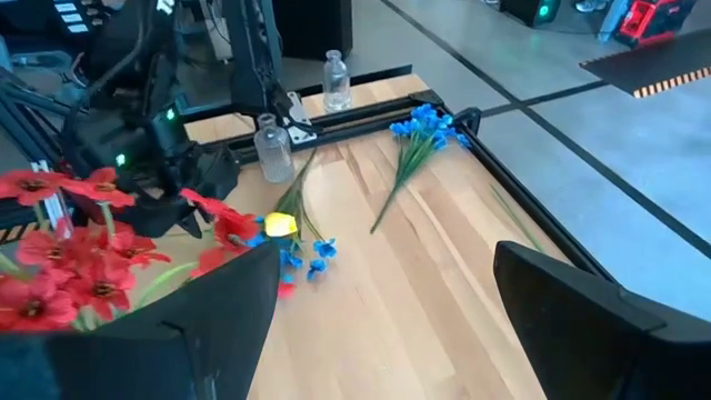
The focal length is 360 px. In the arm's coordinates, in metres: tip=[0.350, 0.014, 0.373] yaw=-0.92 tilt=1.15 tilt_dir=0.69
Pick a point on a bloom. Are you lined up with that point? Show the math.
Bloom: pixel (28, 185)
Spot straight below the gripper: below the image
Gap right in the image ≈ -0.201 m
Gap up in the image ≈ 0.085 m
Image right, in the arm's axes = (cos(yaw), sin(yaw)) = (cos(-0.92), sin(-0.92)) = (0.606, -0.796)
Image up, in the arm's axes = (-sin(yaw), cos(yaw)) = (0.796, 0.606)
Move = gap right · image right + gap up · image up = -0.201 · (0.606, -0.796) + 0.085 · (0.796, 0.606) = (-0.054, 0.212) m
Goal = tip + move = (0.350, 0.014) + (-0.054, 0.212) = (0.296, 0.226) m
Distance to move = √((-0.054)² + 0.212²) = 0.219 m
Lined up (within 0.02 m)? 0.219 ≥ 0.02, so no
